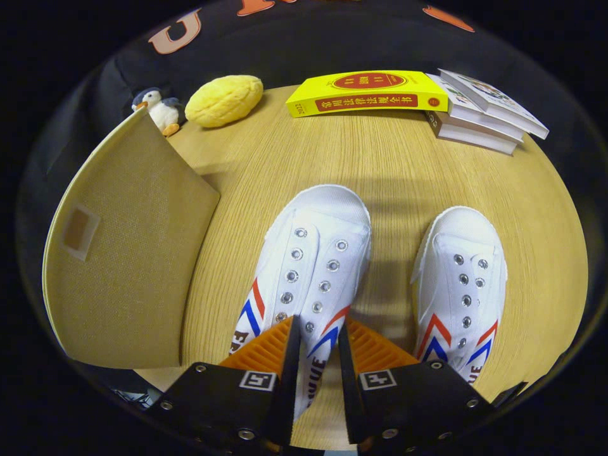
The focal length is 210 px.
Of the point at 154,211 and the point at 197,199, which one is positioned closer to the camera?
the point at 154,211

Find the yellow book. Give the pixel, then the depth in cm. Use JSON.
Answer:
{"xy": [368, 93], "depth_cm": 24.1}

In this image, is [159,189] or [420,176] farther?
[420,176]

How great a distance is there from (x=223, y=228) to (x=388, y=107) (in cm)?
31.3

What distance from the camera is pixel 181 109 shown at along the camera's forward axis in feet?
1.393

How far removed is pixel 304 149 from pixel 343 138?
0.061 m

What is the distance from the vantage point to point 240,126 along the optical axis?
361 millimetres

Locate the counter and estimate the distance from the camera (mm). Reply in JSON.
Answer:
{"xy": [399, 171], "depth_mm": 220}

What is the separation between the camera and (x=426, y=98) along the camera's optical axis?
211 mm

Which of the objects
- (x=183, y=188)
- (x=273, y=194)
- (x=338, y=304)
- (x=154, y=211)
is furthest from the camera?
(x=273, y=194)

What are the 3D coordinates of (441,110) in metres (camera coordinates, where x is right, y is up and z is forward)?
(0.206, 0.214, 0.217)

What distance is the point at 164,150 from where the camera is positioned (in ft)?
0.509

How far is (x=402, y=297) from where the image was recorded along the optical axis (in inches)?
5.78

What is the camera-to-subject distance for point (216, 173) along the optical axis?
0.970 feet

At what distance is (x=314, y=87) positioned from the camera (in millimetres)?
300

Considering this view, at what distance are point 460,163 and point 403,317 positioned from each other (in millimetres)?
236

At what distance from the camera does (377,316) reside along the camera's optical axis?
14.4cm

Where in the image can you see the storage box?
(127, 266)

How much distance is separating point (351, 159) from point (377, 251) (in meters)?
0.143

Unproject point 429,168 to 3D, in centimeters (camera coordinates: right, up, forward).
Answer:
(15.2, 8.6, 21.3)
